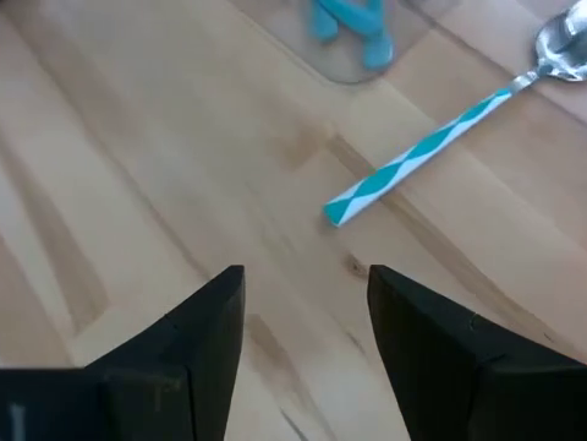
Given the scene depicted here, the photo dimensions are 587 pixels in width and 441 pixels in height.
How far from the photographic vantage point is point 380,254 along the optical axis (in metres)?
0.226

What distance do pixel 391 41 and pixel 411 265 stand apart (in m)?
0.140

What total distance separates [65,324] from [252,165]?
0.525 feet

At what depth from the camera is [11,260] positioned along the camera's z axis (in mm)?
271

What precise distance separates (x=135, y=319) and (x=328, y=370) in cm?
12.3

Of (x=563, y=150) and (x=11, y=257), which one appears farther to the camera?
(x=11, y=257)

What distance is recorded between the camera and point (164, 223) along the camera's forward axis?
255 millimetres

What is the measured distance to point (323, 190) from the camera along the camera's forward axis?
240 millimetres

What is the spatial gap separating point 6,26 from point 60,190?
6.55 inches

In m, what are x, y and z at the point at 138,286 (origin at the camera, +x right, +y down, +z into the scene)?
(-0.099, 0.042, 0.249)

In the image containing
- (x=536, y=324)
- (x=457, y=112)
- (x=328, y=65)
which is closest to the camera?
(x=536, y=324)

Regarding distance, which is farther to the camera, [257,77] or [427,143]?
[257,77]

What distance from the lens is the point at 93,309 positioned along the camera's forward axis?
25.2 cm

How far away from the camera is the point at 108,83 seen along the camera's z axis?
0.287 m

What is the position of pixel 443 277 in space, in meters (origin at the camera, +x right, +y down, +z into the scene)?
(0.081, 0.031, 0.217)

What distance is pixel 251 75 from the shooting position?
10.46 inches

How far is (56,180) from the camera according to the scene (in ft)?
0.911
